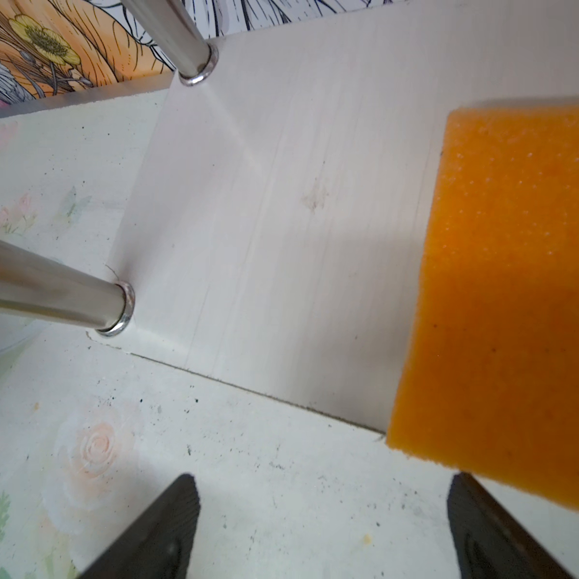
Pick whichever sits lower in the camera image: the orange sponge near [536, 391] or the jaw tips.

the jaw tips

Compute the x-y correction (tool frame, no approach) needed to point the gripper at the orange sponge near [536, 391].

6.0 cm right, 2.6 cm up

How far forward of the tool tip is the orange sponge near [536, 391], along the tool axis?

1.0 cm

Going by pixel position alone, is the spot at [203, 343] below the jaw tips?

no

